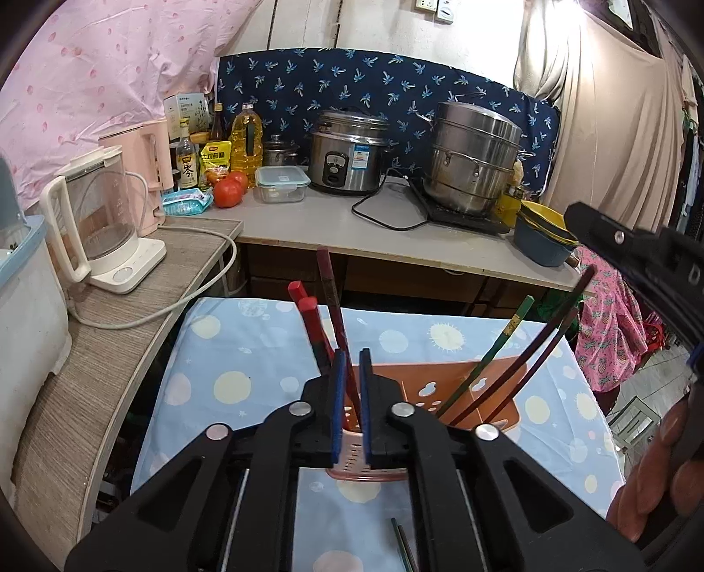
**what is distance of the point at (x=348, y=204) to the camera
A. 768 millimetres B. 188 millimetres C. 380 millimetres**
A. 768 millimetres

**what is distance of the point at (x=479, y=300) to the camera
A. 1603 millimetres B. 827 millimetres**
B. 827 millimetres

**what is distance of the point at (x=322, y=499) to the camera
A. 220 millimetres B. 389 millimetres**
A. 220 millimetres

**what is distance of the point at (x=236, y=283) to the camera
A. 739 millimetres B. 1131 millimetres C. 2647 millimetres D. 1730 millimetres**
A. 739 millimetres

